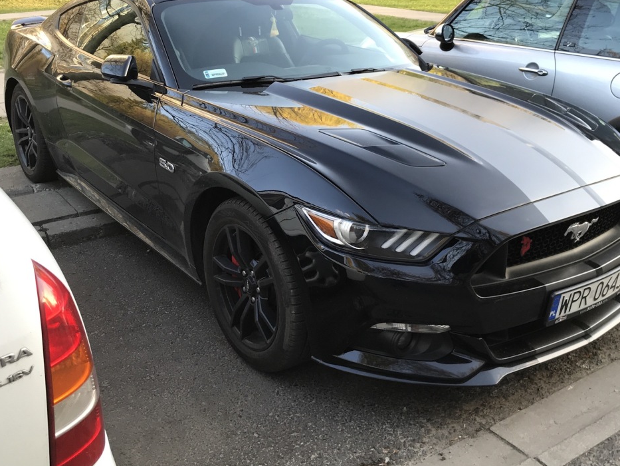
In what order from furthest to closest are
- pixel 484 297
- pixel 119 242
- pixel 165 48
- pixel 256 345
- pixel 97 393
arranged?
pixel 119 242
pixel 165 48
pixel 256 345
pixel 484 297
pixel 97 393

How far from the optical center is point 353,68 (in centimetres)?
390

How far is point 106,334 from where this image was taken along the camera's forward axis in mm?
3579

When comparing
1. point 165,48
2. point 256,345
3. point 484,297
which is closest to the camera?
point 484,297

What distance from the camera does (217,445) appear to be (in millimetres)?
2750

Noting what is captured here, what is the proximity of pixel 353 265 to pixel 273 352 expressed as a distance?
0.64 metres

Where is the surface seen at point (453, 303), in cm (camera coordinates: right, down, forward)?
(51, 25, 249)

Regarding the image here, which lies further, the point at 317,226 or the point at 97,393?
the point at 317,226

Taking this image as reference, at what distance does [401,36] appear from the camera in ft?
17.5

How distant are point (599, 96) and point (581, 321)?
7.16 ft

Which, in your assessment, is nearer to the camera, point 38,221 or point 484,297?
point 484,297

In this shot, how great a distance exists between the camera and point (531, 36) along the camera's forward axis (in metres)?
5.08

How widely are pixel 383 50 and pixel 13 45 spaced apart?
3202 millimetres

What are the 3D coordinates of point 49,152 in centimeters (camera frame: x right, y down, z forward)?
(-187, -58, 516)

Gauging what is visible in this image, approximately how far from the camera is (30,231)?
1.79 meters

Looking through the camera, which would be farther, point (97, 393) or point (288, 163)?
point (288, 163)

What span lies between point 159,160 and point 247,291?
34.9 inches

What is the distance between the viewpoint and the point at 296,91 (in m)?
3.44

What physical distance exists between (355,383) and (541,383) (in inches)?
32.2

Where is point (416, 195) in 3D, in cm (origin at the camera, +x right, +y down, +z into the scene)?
(40, -14, 257)

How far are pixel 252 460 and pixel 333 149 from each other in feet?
4.03

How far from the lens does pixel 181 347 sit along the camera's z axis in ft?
11.3

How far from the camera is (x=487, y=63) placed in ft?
17.3
